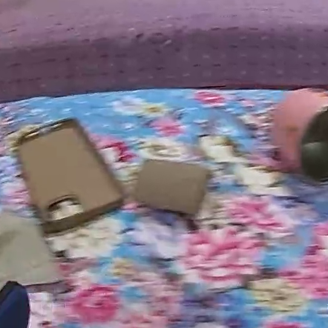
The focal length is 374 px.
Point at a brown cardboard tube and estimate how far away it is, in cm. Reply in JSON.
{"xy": [170, 186], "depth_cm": 28.9}
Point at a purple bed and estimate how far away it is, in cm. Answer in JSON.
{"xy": [115, 31], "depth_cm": 93.0}
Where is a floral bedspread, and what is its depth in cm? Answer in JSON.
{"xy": [176, 321], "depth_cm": 21.5}
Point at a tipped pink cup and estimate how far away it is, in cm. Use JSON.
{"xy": [322, 135], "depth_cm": 33.6}
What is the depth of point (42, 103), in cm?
44.9
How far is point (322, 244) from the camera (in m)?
0.258
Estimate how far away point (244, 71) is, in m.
0.955
